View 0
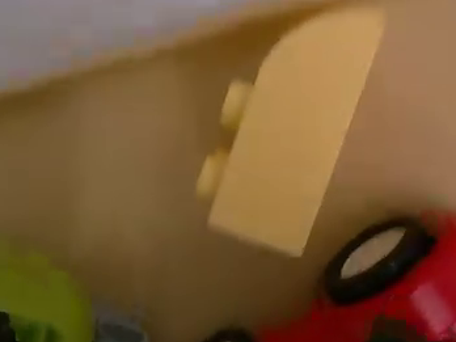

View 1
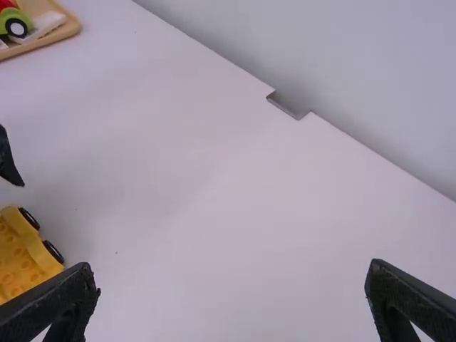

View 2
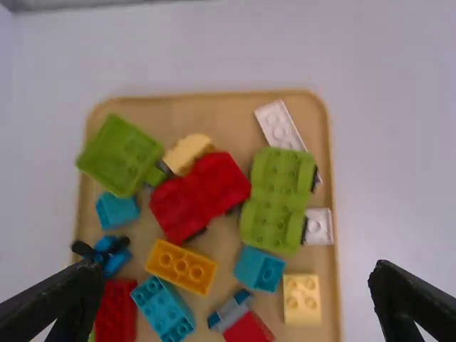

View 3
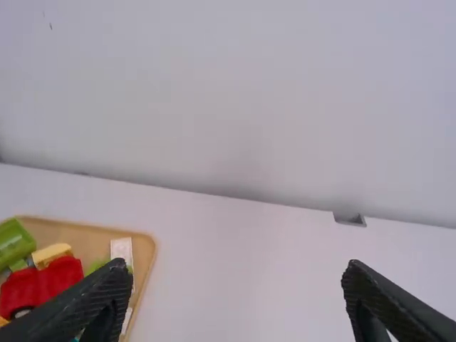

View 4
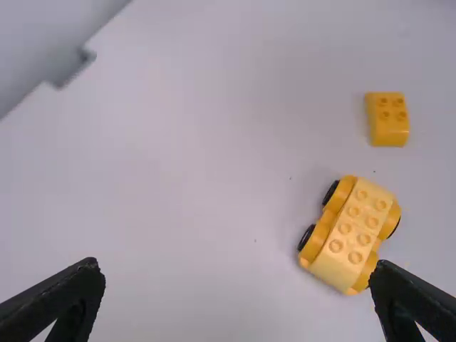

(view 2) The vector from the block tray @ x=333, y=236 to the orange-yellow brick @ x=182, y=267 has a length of 147 mm.
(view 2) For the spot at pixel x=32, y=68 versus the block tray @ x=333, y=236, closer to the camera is the block tray @ x=333, y=236.
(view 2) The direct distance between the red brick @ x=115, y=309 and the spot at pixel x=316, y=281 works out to 191 mm.
